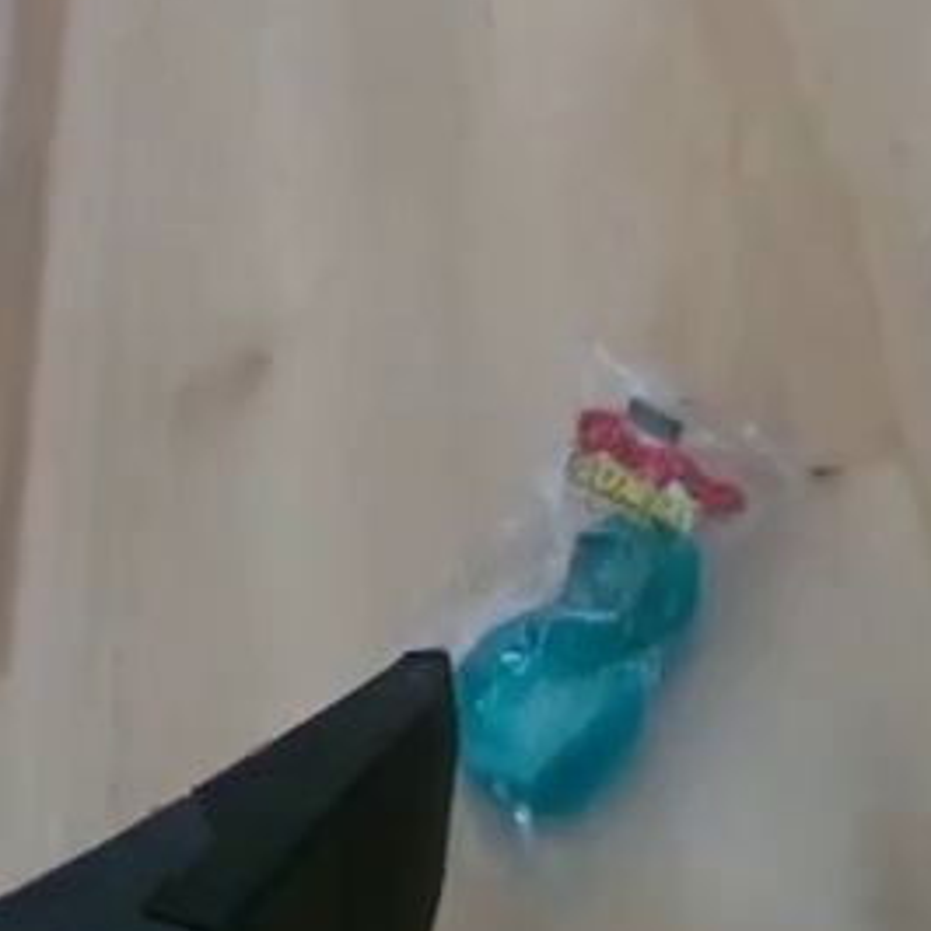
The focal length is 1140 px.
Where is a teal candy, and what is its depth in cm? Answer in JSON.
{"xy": [558, 680], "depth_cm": 14.4}
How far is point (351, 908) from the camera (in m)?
0.076
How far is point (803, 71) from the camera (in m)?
0.202
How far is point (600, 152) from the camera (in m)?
0.195
